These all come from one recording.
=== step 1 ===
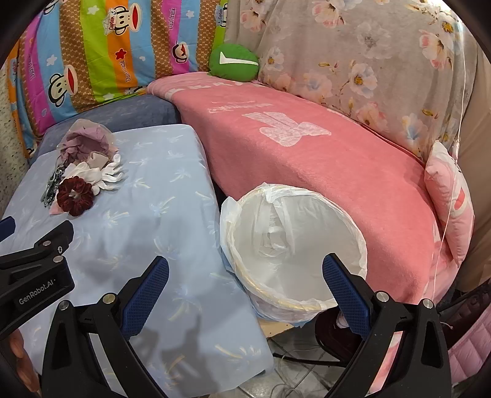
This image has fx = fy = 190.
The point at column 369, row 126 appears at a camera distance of 75.0 cm.
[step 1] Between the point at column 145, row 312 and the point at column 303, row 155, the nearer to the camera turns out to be the point at column 145, row 312.
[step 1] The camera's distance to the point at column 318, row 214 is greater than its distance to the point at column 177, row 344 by 21.7 cm.
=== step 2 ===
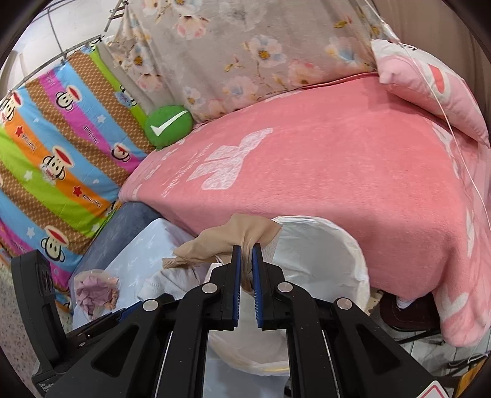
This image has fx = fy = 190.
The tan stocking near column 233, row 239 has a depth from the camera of 12.4 cm.
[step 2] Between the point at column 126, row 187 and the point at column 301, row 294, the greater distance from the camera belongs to the point at column 126, row 187.
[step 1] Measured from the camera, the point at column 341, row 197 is 34.8 cm away.
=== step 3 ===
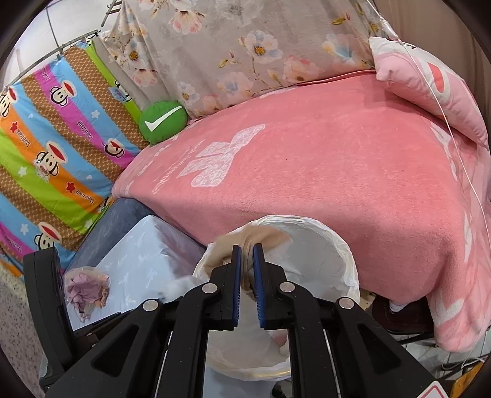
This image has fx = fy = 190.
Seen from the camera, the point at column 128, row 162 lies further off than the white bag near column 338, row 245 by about 84.9 cm.
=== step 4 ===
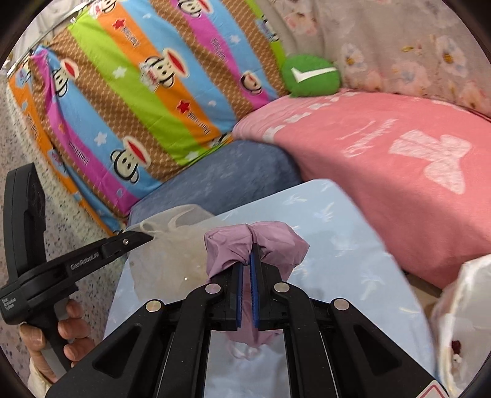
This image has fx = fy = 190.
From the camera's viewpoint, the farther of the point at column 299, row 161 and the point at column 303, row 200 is the point at column 299, row 161.
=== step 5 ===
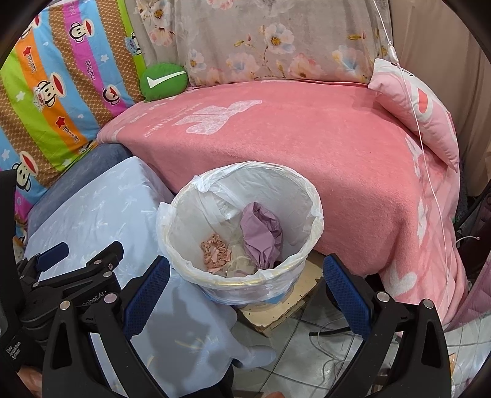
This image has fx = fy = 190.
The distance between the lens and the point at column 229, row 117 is 50.2 cm.
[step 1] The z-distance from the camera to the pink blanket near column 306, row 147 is 46.4 cm.
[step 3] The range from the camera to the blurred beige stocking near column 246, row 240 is 13.0 cm.
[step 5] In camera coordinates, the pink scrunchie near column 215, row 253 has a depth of 41.2 cm.
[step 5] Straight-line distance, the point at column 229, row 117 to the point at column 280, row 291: 46.2 cm.
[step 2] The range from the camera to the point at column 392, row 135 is 27.7 cm.
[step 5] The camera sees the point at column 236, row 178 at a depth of 38.0 cm.
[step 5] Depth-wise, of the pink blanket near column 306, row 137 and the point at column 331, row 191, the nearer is the point at column 331, row 191.
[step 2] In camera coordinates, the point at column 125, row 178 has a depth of 105.3 cm.
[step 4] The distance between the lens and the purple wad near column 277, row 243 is 12.8 cm.
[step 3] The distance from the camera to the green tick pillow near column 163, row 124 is 108.9 cm.
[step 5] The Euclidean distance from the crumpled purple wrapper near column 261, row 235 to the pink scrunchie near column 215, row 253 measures 11.1 cm.
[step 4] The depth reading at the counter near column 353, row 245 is 28.0 cm.
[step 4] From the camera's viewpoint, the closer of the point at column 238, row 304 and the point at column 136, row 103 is the point at column 238, row 304.
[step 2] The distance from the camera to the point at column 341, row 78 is 58.3 cm.
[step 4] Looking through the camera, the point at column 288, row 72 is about 90.0 cm away.
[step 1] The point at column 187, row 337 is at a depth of 17.6 cm.
